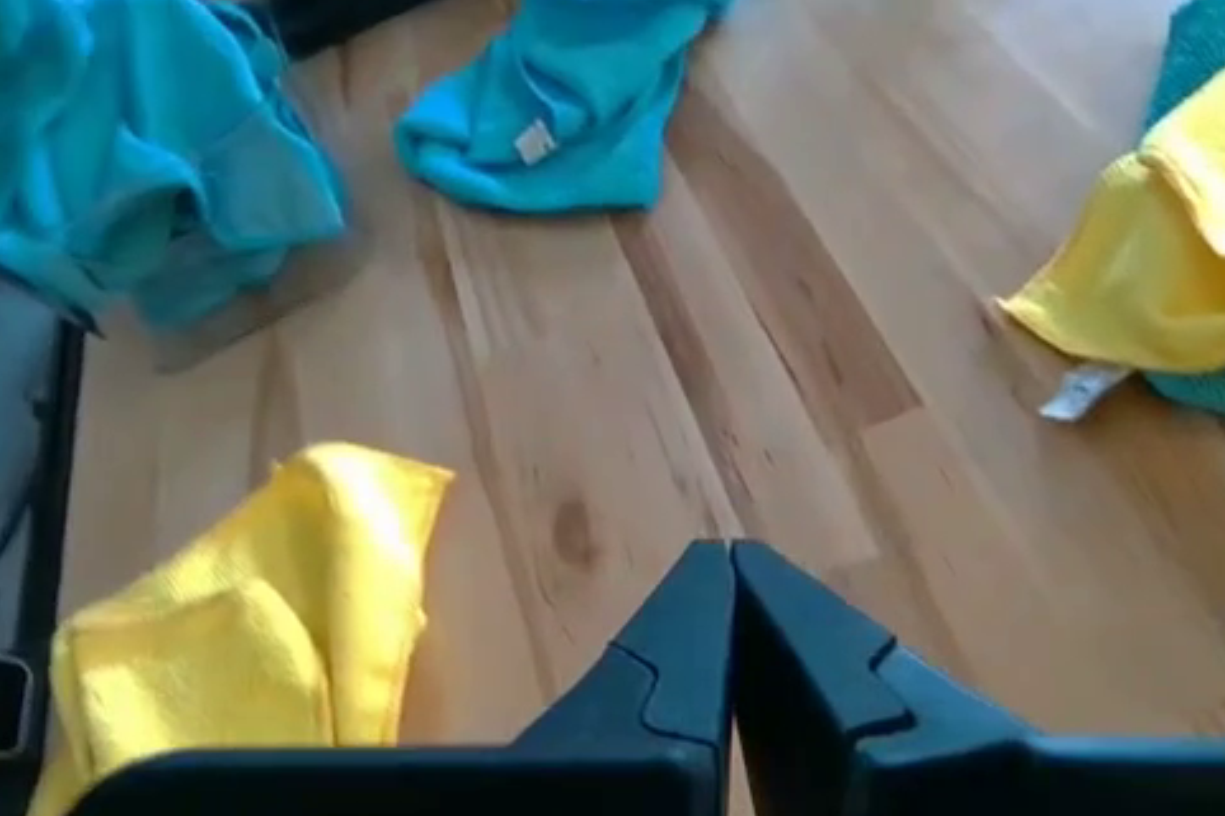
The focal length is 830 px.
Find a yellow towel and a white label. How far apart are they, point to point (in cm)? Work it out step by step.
Yellow towel: at (245, 652), depth ≈ 31.0 cm
White label: at (1091, 380), depth ≈ 31.3 cm
Gap in the image plane ≈ 33.7 cm
Depth gap = 31.3 − 31.0 = 0.3 cm
Total distance = √(gap in the image plane² + depth gap²) = √(33.7² + 0.3²) = 33.7 cm
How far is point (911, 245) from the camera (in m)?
0.375
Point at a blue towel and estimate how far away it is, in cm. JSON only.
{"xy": [87, 115], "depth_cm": 39.9}
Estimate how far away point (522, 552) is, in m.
0.345
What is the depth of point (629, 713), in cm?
6.2
